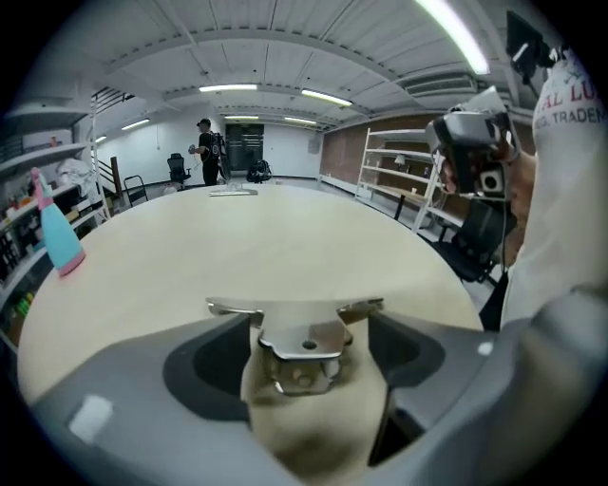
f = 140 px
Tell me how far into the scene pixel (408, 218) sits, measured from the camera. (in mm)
2623 mm
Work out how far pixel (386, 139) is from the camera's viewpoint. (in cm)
288.7 cm
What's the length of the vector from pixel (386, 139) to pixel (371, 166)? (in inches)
32.4 in
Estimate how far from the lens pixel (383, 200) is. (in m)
3.550 m
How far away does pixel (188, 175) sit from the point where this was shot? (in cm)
320.2 cm
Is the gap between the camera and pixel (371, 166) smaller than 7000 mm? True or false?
true
